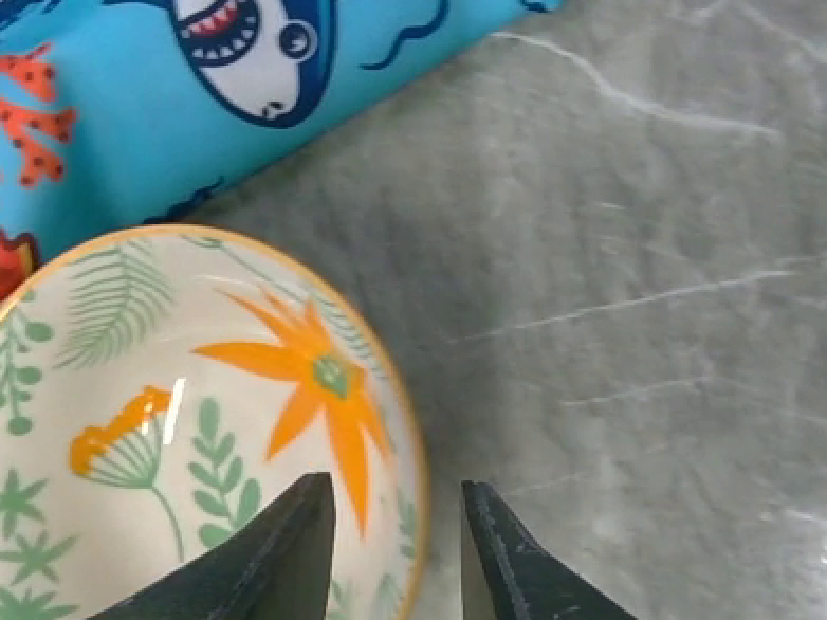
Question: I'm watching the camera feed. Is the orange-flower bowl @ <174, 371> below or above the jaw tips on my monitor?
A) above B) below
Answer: A

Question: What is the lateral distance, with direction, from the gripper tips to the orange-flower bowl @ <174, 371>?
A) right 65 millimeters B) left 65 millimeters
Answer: B

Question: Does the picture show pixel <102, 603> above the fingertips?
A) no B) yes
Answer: A

